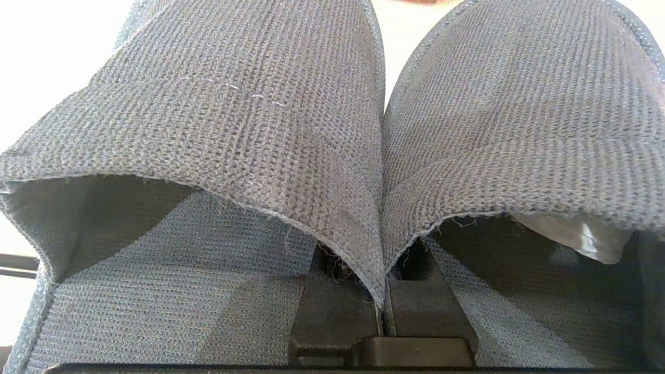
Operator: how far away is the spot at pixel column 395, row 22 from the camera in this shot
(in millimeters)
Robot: 533 mm
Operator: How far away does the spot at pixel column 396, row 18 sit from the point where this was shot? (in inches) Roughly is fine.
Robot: 21 in
